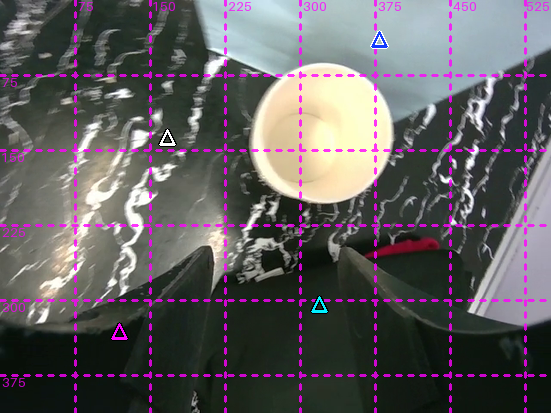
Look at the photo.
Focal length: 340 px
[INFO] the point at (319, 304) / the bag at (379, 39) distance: 23.1 cm
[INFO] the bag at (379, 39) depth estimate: 20.8 cm
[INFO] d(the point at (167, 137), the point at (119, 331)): 32.1 cm
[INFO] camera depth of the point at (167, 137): 35.4 cm
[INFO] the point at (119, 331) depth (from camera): 6.1 cm
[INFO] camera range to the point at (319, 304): 32.6 cm
